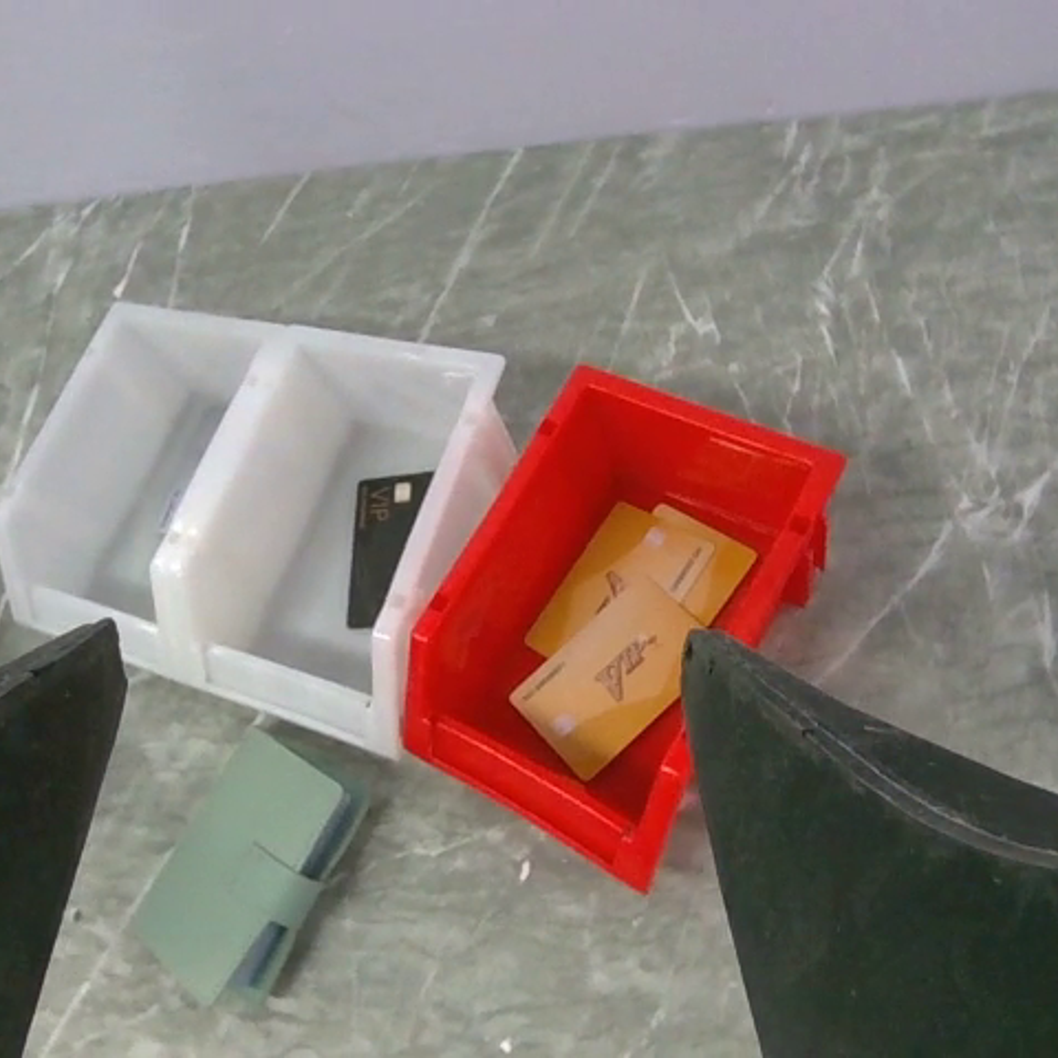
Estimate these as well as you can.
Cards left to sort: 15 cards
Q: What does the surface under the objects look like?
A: It is a grey-green, marble-patterned surface with pale streaks.
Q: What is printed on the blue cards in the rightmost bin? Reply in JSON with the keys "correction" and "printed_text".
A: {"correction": "The cards in the rightmost bin are gold, not blue.", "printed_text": "VIP"}
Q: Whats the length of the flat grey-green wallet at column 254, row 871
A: around 110 millimetres
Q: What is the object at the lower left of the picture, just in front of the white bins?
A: It is a pale green wallet or card holder with a strap closure.
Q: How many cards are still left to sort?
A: There are 15 cards left to sort.
